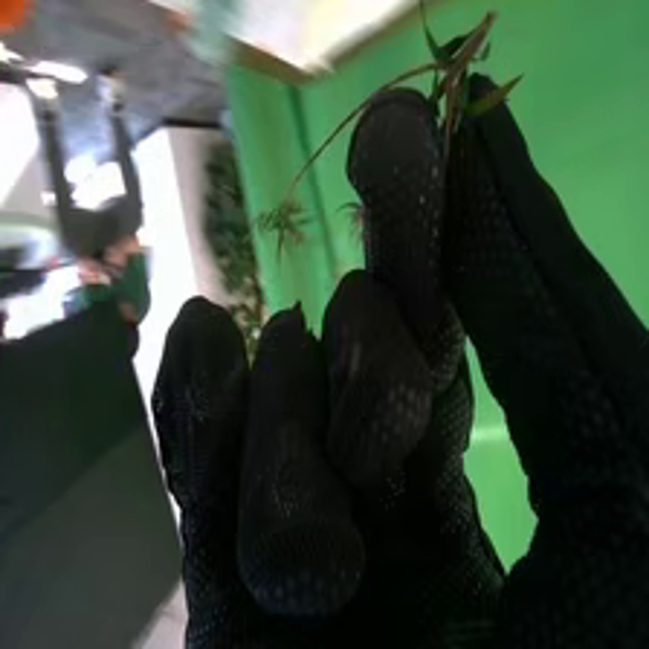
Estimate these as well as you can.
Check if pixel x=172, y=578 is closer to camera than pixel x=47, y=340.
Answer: No
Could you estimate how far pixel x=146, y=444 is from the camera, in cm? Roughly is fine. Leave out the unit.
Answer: 60
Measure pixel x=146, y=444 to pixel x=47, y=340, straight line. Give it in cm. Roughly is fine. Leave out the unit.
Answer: 18
